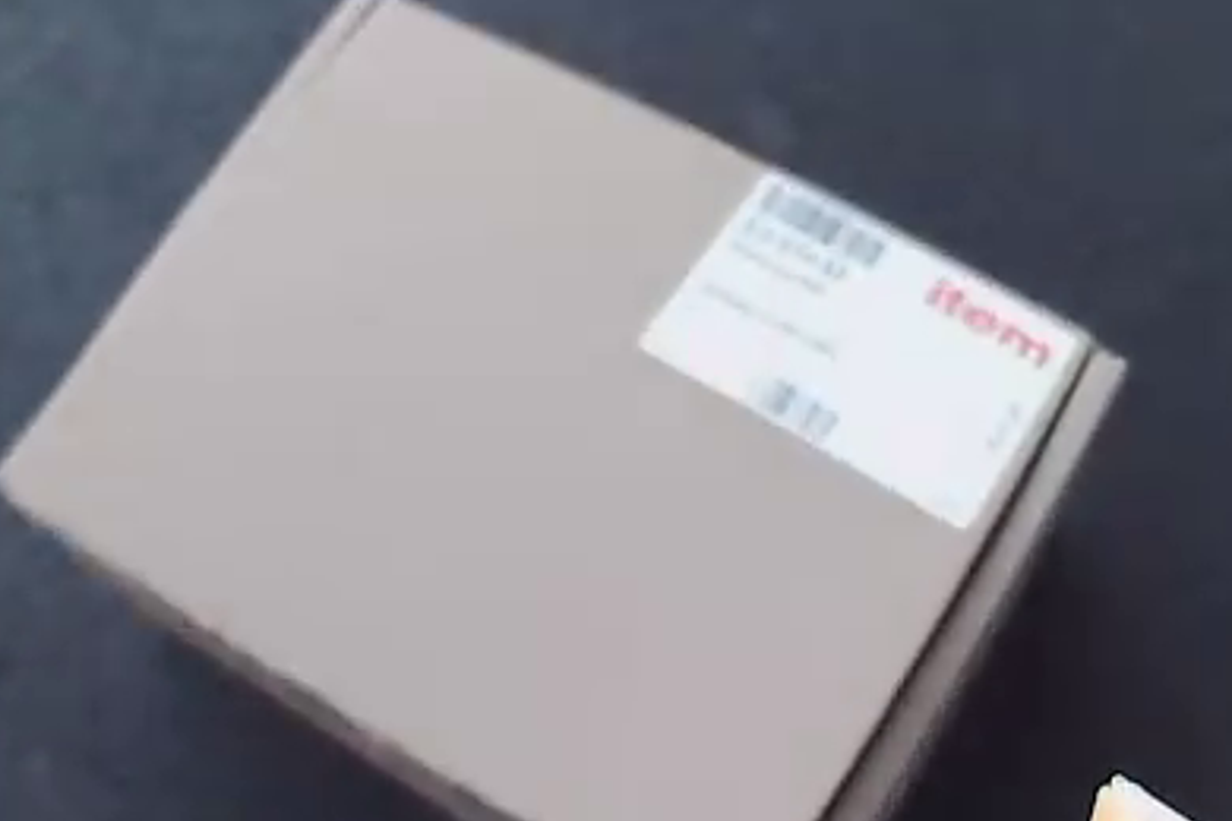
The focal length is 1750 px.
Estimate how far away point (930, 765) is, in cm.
36.9
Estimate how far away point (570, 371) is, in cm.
31.0
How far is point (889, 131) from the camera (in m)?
0.418
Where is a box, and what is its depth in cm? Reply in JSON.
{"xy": [595, 465], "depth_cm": 30.3}
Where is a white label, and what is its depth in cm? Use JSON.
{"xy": [835, 323], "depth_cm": 30.5}
